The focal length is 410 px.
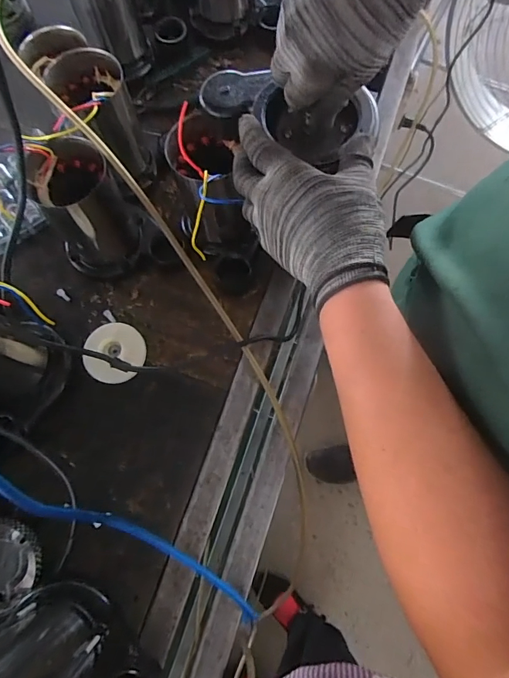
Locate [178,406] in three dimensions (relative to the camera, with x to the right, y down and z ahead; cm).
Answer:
(-10.1, 9.0, 54.5)

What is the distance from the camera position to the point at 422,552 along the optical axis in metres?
0.223

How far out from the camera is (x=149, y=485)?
0.521m

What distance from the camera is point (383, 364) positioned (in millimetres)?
267

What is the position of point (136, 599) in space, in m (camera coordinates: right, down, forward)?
(-0.134, 0.298, 0.466)

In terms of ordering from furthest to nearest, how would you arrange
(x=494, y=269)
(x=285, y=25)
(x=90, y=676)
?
(x=90, y=676)
(x=285, y=25)
(x=494, y=269)

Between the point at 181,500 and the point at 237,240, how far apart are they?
1.155ft

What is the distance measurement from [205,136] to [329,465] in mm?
1026

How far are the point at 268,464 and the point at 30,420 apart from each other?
306mm

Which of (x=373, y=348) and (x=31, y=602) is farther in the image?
(x=31, y=602)

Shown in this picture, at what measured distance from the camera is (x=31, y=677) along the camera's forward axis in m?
0.337

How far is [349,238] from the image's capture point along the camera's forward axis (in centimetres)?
29.4

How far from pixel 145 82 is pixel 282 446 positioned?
0.626 metres

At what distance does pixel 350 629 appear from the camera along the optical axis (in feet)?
3.568

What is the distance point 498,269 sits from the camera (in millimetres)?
240

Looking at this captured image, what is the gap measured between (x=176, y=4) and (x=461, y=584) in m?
0.915

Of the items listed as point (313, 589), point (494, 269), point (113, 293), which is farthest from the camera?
point (313, 589)

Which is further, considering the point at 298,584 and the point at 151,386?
the point at 298,584

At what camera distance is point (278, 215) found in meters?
0.332

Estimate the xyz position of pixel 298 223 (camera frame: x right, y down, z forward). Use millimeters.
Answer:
(34, -90, 319)

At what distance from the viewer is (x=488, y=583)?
0.678 feet

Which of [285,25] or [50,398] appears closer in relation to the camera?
[285,25]

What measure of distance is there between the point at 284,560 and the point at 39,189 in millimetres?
1145
